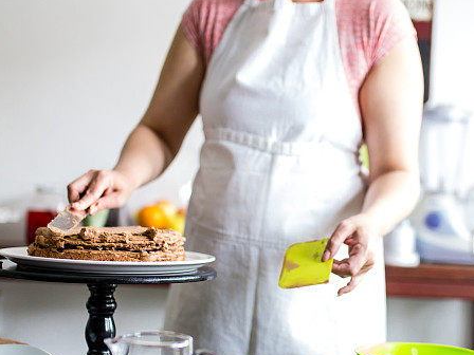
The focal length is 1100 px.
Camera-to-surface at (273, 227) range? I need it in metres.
1.89 m from the camera.
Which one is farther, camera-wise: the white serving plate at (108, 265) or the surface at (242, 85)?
Farther: the surface at (242, 85)
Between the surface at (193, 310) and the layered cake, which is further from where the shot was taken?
Looks like the surface at (193, 310).
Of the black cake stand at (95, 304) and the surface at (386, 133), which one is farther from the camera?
My answer is the surface at (386, 133).
